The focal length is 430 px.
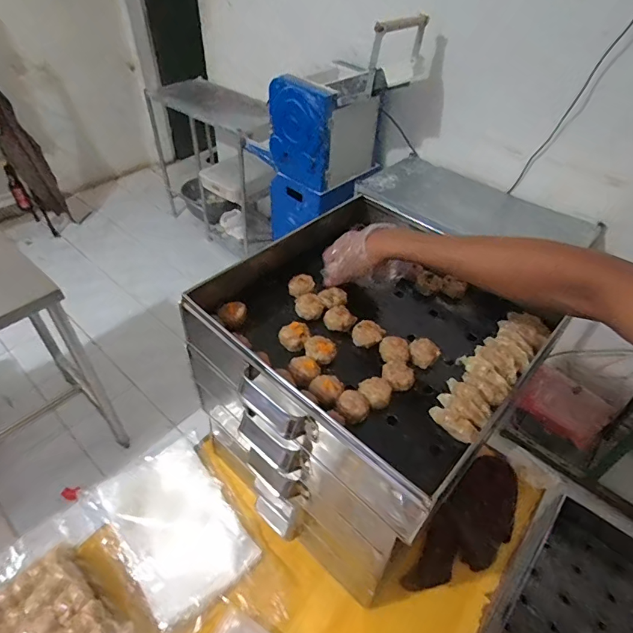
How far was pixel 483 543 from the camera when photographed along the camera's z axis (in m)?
0.767

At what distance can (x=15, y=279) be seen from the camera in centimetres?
125.6

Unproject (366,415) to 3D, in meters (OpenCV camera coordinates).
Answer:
(0.061, 0.122, 0.534)

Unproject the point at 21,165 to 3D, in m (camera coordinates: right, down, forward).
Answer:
(-1.553, -0.800, 2.220)

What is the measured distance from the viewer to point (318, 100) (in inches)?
57.67

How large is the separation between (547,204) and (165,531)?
1692 millimetres

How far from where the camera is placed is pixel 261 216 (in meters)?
2.581

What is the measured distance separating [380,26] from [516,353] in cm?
105.3

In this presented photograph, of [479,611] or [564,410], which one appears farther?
[564,410]

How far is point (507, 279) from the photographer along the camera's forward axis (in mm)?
480

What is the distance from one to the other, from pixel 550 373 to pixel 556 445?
279mm

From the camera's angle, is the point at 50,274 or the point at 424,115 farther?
the point at 50,274

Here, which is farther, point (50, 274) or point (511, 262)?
point (50, 274)

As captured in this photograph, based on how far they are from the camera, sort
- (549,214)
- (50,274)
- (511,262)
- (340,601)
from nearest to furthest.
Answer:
(511,262)
(340,601)
(549,214)
(50,274)

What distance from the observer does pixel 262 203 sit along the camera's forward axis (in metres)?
2.542

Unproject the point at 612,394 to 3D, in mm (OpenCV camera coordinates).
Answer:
(1210, 315, 1783)

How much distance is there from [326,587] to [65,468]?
1.343m

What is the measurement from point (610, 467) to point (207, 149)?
259.3 cm

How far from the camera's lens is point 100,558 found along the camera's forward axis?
0.723 meters

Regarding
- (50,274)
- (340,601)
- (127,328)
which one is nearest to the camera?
(340,601)

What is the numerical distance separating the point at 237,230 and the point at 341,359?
185.5 cm

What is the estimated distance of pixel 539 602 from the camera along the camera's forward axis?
0.912 metres

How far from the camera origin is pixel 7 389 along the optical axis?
1814mm
